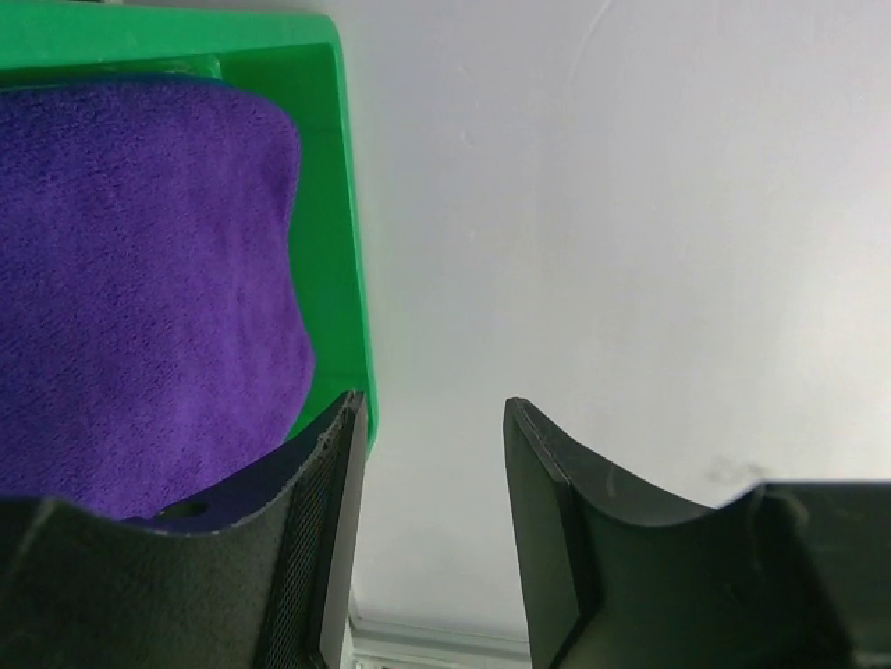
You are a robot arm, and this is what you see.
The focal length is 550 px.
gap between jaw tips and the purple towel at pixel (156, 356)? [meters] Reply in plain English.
Something like 0.079m.
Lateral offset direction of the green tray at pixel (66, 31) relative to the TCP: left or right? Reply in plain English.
Left.
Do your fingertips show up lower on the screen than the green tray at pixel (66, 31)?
Yes.
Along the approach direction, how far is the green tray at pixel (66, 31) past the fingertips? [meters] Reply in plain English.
Still 0.036m.
